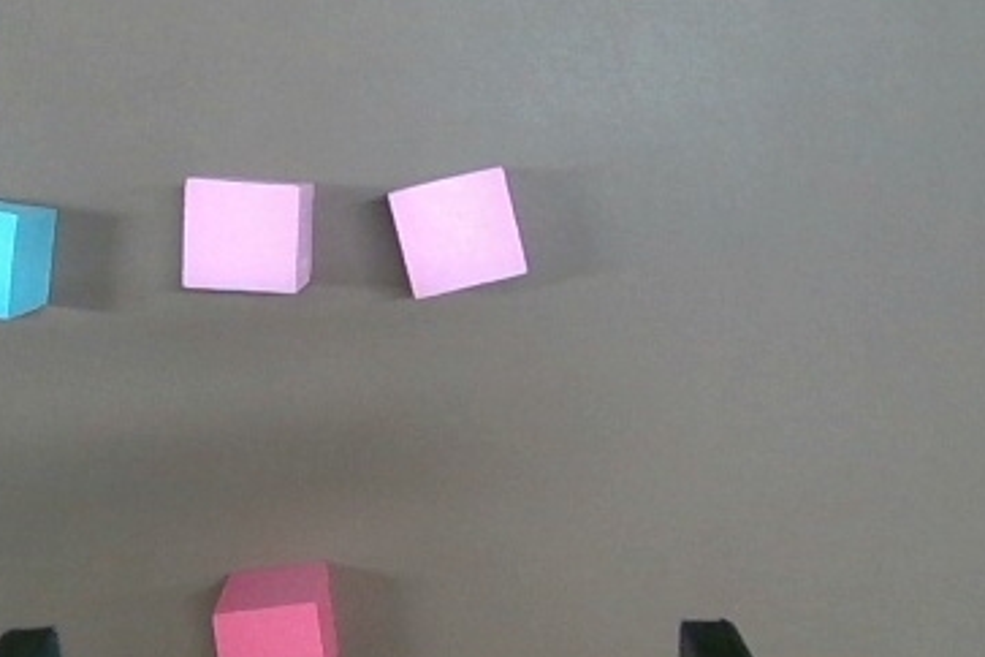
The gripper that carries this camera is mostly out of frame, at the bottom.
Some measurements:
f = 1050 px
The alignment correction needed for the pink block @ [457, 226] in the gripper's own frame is 2 cm right and 3 cm up.
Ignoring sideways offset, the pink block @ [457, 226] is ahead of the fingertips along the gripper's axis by 40 cm.
